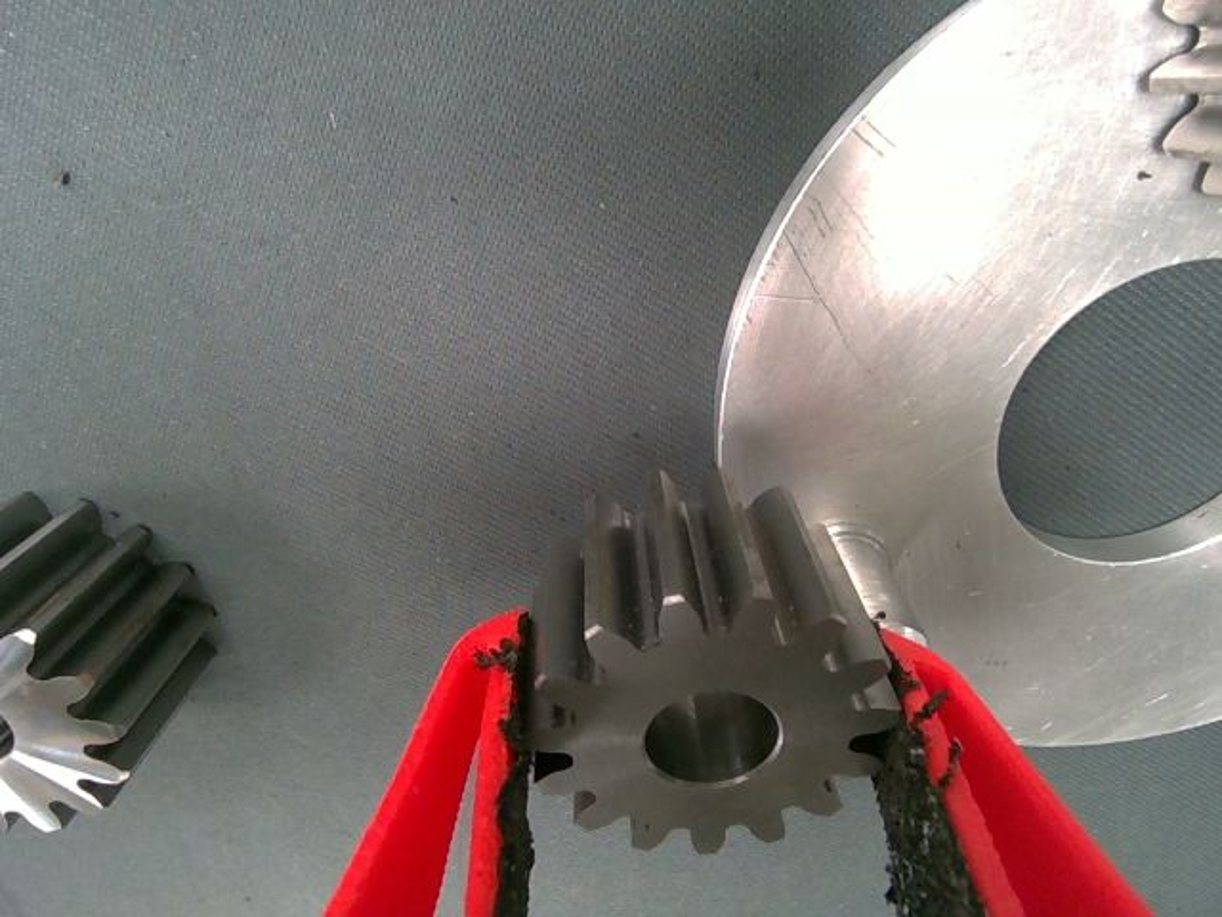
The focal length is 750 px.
Before I pick it up, is the larger gear at x=711, y=658 wider than 2.2 centimeters?
=> Yep
Is the round silver plate nearer to the camera than the larger gear at x=711, y=658, or the other way round? Answer in a sentence.
=> Comparing the larger gear at x=711, y=658 with the round silver plate, the nearer to the camera is the larger gear.
